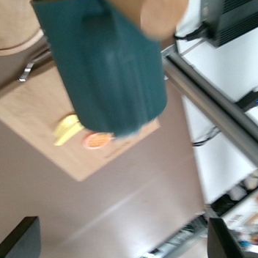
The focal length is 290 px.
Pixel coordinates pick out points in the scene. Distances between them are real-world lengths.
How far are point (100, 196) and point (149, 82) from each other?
0.715 meters

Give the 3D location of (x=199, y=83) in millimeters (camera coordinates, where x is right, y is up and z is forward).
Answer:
(126, 81, 505)

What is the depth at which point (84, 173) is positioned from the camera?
684 mm

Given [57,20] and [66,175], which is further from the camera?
[66,175]

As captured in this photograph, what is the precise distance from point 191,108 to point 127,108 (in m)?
0.629

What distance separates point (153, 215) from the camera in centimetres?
120.8

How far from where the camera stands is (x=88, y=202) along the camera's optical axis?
82.3 cm

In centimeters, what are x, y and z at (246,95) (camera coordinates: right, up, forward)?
(38.0, 11.0, 89.9)

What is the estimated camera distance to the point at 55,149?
56.7cm

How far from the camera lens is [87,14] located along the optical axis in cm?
13.8

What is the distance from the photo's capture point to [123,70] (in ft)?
0.489

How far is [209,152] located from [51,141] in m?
0.687

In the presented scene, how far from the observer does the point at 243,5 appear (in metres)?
0.508

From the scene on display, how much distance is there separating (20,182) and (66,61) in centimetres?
51.3

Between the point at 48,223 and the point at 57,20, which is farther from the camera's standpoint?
the point at 48,223

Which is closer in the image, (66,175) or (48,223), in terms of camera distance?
(66,175)

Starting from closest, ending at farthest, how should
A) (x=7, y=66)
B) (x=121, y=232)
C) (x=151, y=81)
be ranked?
(x=151, y=81), (x=7, y=66), (x=121, y=232)

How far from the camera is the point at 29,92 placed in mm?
444

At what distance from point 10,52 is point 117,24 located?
0.990 ft

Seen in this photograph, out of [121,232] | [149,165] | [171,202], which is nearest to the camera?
[149,165]

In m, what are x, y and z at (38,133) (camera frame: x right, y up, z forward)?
(-0.161, -0.007, 0.513)

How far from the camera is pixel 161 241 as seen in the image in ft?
5.223

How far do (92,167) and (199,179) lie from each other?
26.21 inches
